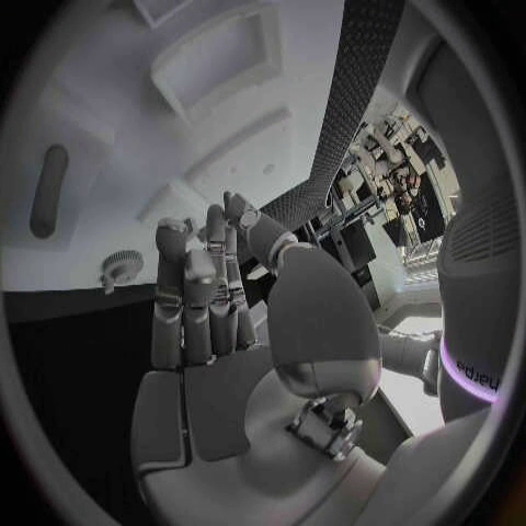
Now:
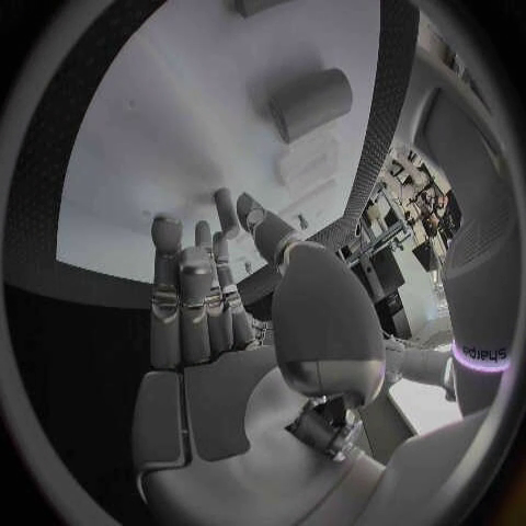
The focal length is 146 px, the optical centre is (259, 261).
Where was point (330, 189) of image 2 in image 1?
[283, 128]
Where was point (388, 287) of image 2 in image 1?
[359, 261]
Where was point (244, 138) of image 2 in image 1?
out of view
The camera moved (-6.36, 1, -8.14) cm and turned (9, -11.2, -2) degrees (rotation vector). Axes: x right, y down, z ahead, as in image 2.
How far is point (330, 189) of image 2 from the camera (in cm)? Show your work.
Same point in image 1: (283, 128)
Lens distortion: too large to triangulate
Estimated depth: about 20.9 cm
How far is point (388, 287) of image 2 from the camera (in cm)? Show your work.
Same point in image 1: (359, 261)
Lens distortion: too large to triangulate
Estimated depth: about 91.1 cm
